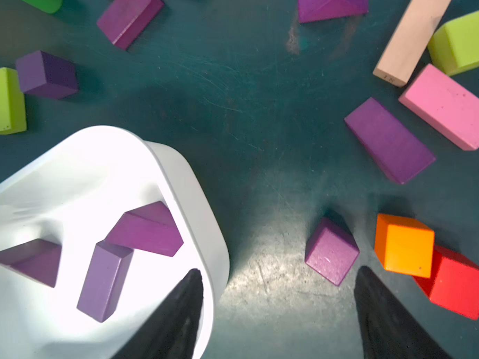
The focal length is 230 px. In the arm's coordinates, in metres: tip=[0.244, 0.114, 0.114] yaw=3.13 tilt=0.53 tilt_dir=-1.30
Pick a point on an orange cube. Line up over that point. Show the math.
Orange cube: at (403, 238)
Where the gripper would land: (294, 222)
Offset right in the picture ~ 0.076 m
Offset up in the picture ~ 0.000 m
Picture right, in the arm's axes = (cos(yaw), sin(yaw)) = (cos(3.13), sin(3.13)) = (-1.000, 0.012)
Picture up, in the arm's axes = (-sin(yaw), cos(yaw)) = (-0.012, -1.000)
Move = offset right * picture right + offset up * picture up = 0.076 * (-1.000, 0.012) + 0.000 * (-0.012, -1.000) = (-0.076, 0.001) m
Goal = tip + move = (0.244, 0.114) + (-0.076, 0.001) = (0.168, 0.115) m
Distance to move = sqrt((-0.076)**2 + 0.001**2) = 0.076 m
Lined up to begin with (within 0.02 m)? 0.076 >= 0.02, so no
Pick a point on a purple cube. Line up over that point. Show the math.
Purple cube: at (401, 155)
Where the gripper would land: (294, 222)
Offset right in the picture ~ 0.077 m
Offset up in the picture ~ 0.053 m
Picture right, in the arm's axes = (cos(yaw), sin(yaw)) = (cos(3.13), sin(3.13)) = (-1.000, 0.012)
Picture up, in the arm's axes = (-sin(yaw), cos(yaw)) = (-0.012, -1.000)
Move = offset right * picture right + offset up * picture up = 0.077 * (-1.000, 0.012) + 0.053 * (-0.012, -1.000) = (-0.078, -0.052) m
Goal = tip + move = (0.244, 0.114) + (-0.078, -0.052) = (0.166, 0.062) m
Distance to move = sqrt((-0.078)**2 + (-0.052)**2) = 0.094 m
Lined up to begin with (within 0.02 m)? 0.094 >= 0.02, so no
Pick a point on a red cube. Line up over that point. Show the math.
Red cube: at (457, 285)
Where the gripper would land: (294, 222)
Offset right in the picture ~ 0.107 m
Offset up in the picture ~ -0.027 m
Picture right, in the arm's axes = (cos(yaw), sin(yaw)) = (cos(3.13), sin(3.13)) = (-1.000, 0.012)
Picture up, in the arm's axes = (-sin(yaw), cos(yaw)) = (-0.012, -1.000)
Move = offset right * picture right + offset up * picture up = 0.107 * (-1.000, 0.012) + (-0.027) * (-0.012, -1.000) = (-0.107, 0.028) m
Goal = tip + move = (0.244, 0.114) + (-0.107, 0.028) = (0.137, 0.142) m
Distance to move = sqrt((-0.107)**2 + 0.028**2) = 0.111 m
Lined up to begin with (within 0.02 m)? 0.111 >= 0.02, so no
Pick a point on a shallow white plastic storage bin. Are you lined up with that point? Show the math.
Shallow white plastic storage bin: at (13, 325)
Where the gripper would land: (294, 222)
Offset right in the picture ~ -0.236 m
Offset up in the picture ~ -0.086 m
Picture right, in the arm's axes = (cos(yaw), sin(yaw)) = (cos(3.13), sin(3.13)) = (-1.000, 0.012)
Picture up, in the arm's axes = (-sin(yaw), cos(yaw)) = (-0.012, -1.000)
Move = offset right * picture right + offset up * picture up = -0.236 * (-1.000, 0.012) + (-0.086) * (-0.012, -1.000) = (0.237, 0.083) m
Goal = tip + move = (0.244, 0.114) + (0.237, 0.083) = (0.481, 0.197) m
Distance to move = sqrt(0.237**2 + 0.083**2) = 0.251 m
Lined up (within 0.02 m)? 0.251 >= 0.02, so no
